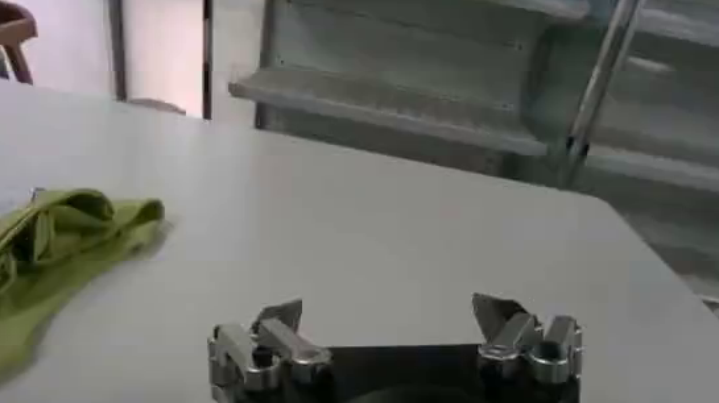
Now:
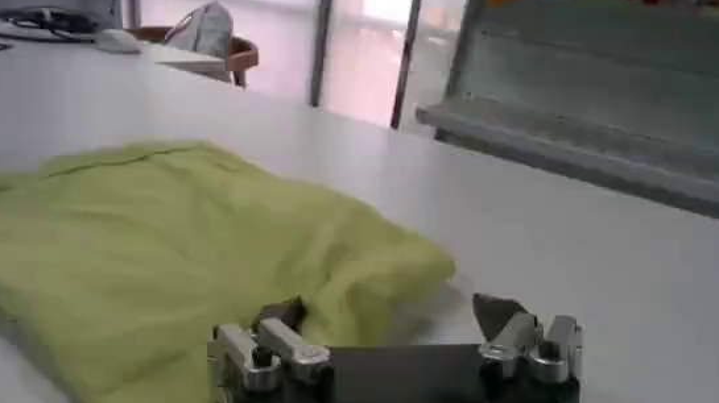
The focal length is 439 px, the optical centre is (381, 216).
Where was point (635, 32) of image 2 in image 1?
[417, 2]
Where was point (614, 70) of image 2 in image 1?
[405, 36]
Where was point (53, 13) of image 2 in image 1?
out of view
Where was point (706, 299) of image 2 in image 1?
[421, 232]
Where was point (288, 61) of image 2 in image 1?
[78, 30]
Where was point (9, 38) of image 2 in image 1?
out of view
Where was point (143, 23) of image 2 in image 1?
out of view
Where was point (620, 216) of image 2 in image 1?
[381, 177]
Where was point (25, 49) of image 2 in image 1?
out of view
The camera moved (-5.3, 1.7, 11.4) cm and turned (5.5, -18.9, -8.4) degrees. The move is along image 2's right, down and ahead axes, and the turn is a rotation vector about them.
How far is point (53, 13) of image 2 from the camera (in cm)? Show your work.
In image 1: out of view, so can't triangulate
Depth: about 99.7 cm
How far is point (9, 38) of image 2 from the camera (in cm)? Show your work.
In image 1: out of view, so can't triangulate
Depth: about 84.1 cm
